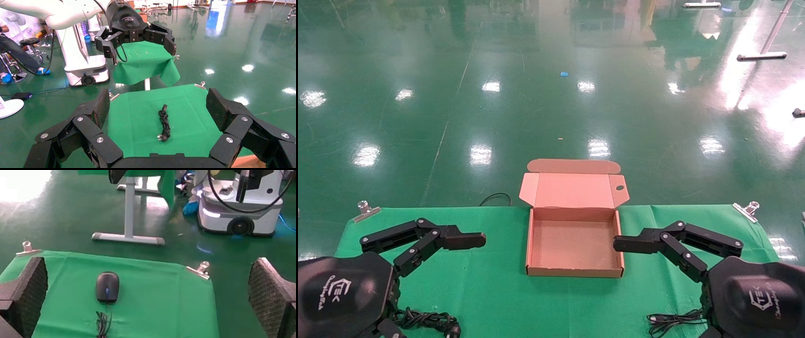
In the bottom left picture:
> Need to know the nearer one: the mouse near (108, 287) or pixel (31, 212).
The mouse near (108, 287).
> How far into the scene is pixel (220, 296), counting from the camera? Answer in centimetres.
It's about 185.8 cm away.
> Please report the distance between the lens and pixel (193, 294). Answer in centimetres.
It's roughly 89.7 cm from the lens.
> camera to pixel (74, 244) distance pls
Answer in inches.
85.6 in from the camera.
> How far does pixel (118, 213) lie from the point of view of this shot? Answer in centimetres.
Roughly 261.5 cm from the viewpoint.
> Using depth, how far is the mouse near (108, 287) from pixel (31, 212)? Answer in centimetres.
Roughly 189.0 cm.
